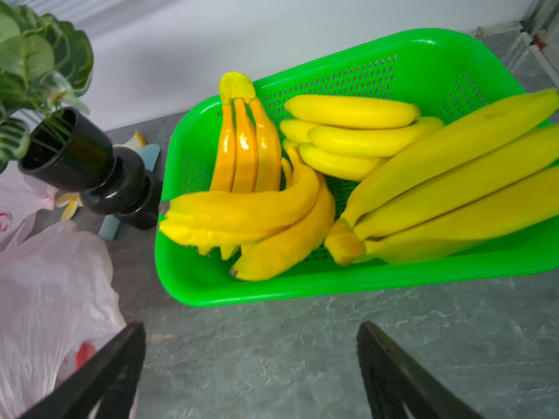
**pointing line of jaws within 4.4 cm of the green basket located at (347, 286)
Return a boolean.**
False

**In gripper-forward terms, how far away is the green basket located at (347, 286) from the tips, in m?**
0.08 m from the fingertips.

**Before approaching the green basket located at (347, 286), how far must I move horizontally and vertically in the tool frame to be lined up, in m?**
Go 0.08 m to the right and 0.05 m down.

